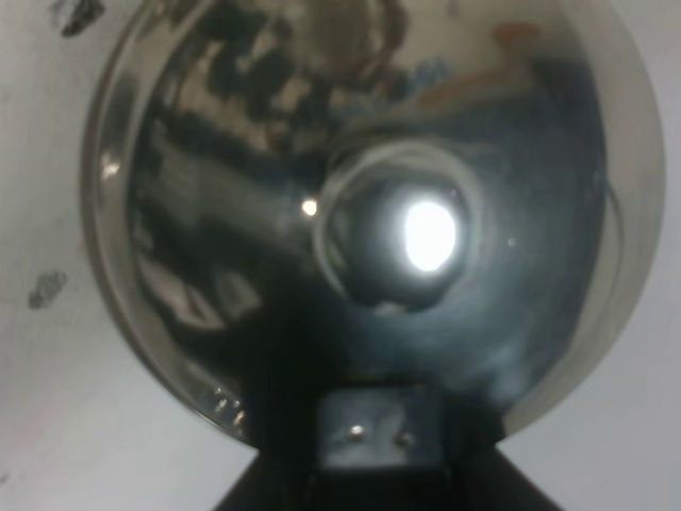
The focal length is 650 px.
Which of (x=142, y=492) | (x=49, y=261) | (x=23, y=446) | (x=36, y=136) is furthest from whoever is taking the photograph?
(x=142, y=492)

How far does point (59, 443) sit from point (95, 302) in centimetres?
6.0

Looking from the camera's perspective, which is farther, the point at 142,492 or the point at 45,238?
the point at 142,492

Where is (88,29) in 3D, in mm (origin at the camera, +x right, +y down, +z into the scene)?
(-58, -52, 148)

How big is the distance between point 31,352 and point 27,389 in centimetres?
1.5

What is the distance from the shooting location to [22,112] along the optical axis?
0.149 metres

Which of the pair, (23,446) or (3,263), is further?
(23,446)

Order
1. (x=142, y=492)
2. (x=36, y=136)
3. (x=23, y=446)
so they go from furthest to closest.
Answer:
(x=142, y=492), (x=23, y=446), (x=36, y=136)

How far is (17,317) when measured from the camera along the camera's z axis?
180mm

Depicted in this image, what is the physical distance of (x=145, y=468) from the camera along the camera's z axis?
10.47 inches

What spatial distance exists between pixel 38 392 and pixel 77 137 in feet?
0.283

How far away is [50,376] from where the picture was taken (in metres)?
0.201

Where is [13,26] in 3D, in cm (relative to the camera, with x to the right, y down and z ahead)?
(-6.9, -4.9, 13.7)

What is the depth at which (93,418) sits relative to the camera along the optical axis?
0.743ft

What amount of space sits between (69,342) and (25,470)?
0.055 meters

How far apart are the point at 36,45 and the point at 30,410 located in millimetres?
116

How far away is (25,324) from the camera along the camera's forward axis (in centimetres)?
18.3

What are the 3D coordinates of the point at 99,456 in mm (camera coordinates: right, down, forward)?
(-90, 73, 241)

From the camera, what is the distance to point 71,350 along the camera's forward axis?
20.1 centimetres

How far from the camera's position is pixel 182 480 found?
291mm

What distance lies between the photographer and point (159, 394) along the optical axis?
24.3cm

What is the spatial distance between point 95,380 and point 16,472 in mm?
40

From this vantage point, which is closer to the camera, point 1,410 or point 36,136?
point 36,136
